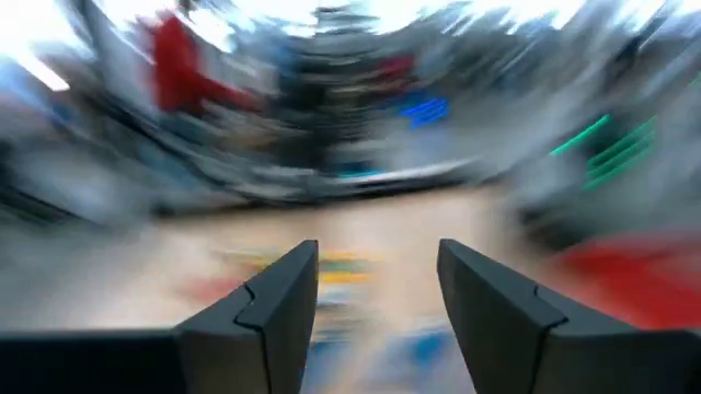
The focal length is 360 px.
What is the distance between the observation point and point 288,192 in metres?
0.796

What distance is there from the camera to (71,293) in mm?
536

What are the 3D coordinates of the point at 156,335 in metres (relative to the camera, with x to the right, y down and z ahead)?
(-0.019, 0.014, 0.034)

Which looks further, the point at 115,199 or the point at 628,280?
the point at 115,199

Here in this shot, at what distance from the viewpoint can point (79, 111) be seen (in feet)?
2.281

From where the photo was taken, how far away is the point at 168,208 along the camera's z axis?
30.34 inches

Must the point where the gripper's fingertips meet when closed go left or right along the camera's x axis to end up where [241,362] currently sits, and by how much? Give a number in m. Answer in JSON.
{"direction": "left", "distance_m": 0.025}

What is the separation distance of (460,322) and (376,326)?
31.0cm

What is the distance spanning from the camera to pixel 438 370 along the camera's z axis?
31.3cm

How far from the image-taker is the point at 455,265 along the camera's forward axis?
91mm

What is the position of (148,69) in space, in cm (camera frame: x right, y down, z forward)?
(-39.5, -24.7, 69.7)

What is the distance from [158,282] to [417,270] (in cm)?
38.7

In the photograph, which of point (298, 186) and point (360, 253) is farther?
point (298, 186)

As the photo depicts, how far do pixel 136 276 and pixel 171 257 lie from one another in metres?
0.063

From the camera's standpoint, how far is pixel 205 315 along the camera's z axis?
0.202 feet

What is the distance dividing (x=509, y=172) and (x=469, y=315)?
2.469 feet

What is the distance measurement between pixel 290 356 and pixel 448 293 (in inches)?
1.80

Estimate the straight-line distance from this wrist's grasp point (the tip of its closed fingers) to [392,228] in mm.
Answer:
512

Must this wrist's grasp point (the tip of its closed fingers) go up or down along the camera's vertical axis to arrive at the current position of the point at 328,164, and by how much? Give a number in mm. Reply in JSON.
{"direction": "up", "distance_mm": 87}

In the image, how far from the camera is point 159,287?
1.718ft

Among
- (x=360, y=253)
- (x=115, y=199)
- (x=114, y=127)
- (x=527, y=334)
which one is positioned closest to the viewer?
(x=527, y=334)

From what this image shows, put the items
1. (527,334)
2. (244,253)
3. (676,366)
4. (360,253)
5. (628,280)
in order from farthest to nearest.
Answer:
(244,253), (360,253), (628,280), (527,334), (676,366)

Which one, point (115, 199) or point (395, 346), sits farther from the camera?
point (115, 199)

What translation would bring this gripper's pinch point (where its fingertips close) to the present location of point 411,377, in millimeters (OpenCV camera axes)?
(44, 142, 202)

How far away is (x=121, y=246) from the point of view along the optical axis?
698mm

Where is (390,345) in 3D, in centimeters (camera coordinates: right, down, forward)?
(4.1, 14.9, 35.0)

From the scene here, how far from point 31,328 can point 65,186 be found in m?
0.368
